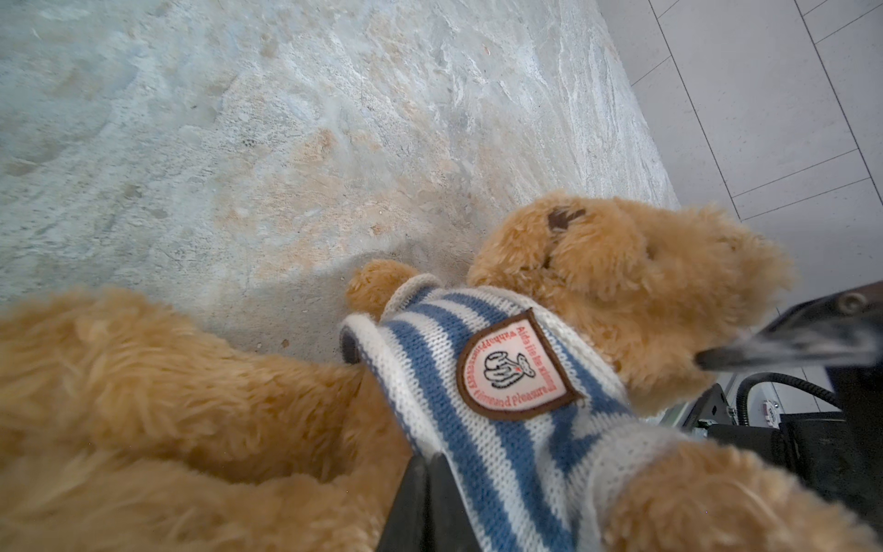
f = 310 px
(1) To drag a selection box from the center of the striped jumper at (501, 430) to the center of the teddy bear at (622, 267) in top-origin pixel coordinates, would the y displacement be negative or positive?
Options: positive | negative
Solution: negative
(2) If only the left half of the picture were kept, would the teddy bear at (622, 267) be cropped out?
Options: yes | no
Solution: yes
